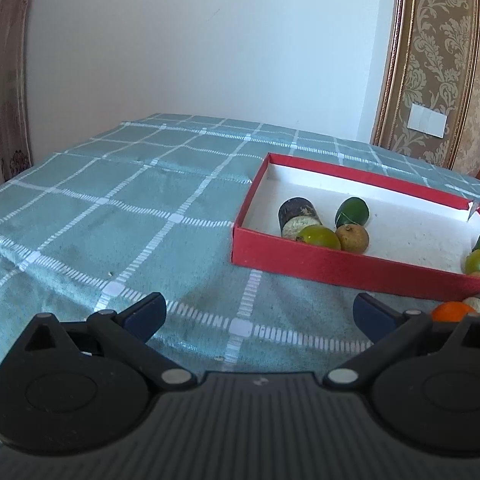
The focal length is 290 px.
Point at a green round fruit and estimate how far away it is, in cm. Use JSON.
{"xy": [313, 234], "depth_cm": 20.5}
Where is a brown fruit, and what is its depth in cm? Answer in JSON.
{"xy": [353, 236], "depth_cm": 22.5}
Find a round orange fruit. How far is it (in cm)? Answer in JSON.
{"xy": [453, 310], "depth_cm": 14.7}
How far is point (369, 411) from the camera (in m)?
0.047
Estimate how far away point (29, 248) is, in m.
0.186
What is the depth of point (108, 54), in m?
0.682
